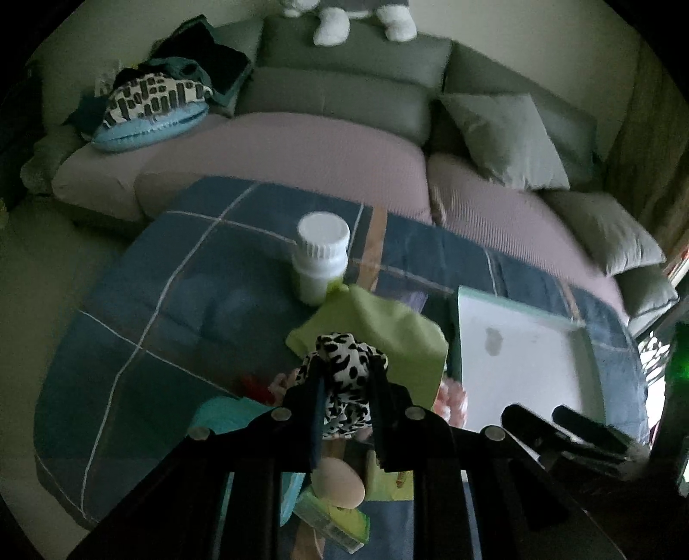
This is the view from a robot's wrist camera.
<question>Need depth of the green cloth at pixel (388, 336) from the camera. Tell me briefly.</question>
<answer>It's roughly 21.5 centimeters from the lens.</answer>
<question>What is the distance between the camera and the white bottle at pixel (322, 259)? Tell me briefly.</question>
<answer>It's roughly 24.2 centimeters from the lens.</answer>
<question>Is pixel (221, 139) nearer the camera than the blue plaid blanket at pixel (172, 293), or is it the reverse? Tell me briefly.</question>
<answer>It's the blue plaid blanket at pixel (172, 293).</answer>
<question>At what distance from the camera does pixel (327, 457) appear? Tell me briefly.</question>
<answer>It's about 19.1 centimeters away.</answer>
